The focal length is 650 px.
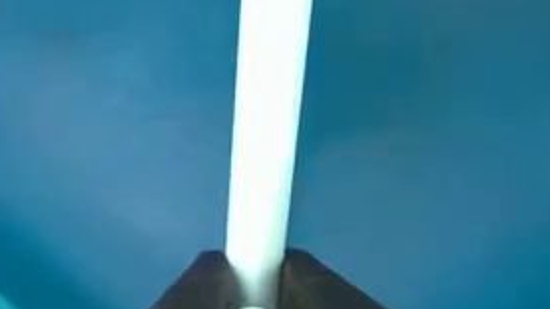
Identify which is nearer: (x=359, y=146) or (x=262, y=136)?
(x=262, y=136)

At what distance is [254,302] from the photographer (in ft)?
0.342

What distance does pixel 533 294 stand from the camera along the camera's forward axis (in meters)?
0.158

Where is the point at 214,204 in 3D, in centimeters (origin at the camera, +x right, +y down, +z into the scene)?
(-1.4, 1.1, 14.6)

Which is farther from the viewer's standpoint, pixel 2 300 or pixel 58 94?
pixel 2 300

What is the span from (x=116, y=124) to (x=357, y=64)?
0.173ft

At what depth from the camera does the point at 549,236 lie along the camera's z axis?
15.2 cm

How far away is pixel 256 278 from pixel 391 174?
0.053 metres

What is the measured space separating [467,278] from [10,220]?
10.8 cm

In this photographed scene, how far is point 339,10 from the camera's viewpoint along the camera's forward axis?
0.130 meters

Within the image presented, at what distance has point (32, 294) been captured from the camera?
15.5 centimetres

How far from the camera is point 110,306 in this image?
0.157 m

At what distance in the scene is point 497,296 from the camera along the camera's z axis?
0.517 feet

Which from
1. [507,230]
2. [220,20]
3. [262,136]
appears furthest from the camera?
[507,230]

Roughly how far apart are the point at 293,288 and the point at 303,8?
39mm

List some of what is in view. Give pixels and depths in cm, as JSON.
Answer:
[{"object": "silver-grey pen", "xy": [270, 106], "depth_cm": 9.3}]

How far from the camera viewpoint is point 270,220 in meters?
0.099

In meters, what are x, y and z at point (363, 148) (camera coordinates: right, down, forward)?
(0.019, -0.001, 0.142)
